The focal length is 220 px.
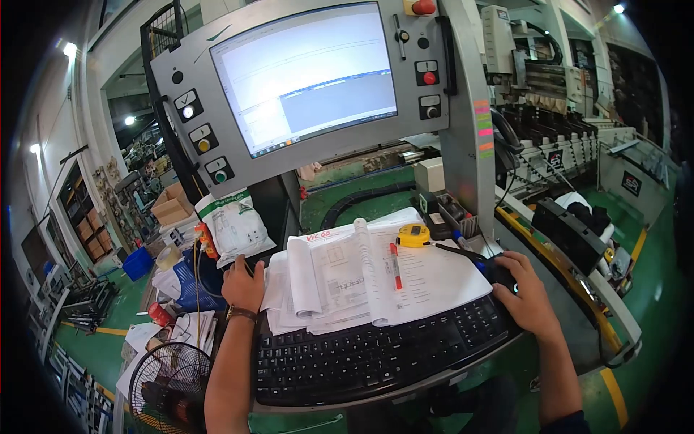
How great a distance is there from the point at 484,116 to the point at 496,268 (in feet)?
1.061

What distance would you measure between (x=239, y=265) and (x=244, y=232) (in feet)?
0.915

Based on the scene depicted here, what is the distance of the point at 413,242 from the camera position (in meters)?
0.475

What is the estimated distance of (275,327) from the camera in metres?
0.373

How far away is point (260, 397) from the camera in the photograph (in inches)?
10.40

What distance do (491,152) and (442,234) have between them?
0.764 ft

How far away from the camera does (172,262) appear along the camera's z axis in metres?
0.695

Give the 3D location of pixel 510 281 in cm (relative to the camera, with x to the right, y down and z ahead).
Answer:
(28.0, 11.1, 31.3)

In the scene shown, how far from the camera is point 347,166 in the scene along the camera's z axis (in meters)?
3.802

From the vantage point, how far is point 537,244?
0.909 m

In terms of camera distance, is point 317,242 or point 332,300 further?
point 317,242

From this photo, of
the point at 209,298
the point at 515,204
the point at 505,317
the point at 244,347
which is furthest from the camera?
the point at 515,204

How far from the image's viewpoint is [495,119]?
46.1 centimetres

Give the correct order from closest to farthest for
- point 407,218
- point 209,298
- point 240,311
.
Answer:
1. point 240,311
2. point 407,218
3. point 209,298

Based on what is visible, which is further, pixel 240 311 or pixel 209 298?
pixel 209 298

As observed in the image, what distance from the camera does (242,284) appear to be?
0.411 meters

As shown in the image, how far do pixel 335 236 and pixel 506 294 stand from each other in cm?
42.7

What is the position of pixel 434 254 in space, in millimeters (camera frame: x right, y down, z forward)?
(173, 75, 447)

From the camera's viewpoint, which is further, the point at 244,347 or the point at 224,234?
the point at 224,234

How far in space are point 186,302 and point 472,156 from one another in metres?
1.279

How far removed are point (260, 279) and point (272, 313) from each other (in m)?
0.095

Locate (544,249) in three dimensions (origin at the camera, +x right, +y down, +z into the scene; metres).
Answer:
(1.025, 0.165, 0.853)

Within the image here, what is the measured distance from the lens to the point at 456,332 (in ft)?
0.962
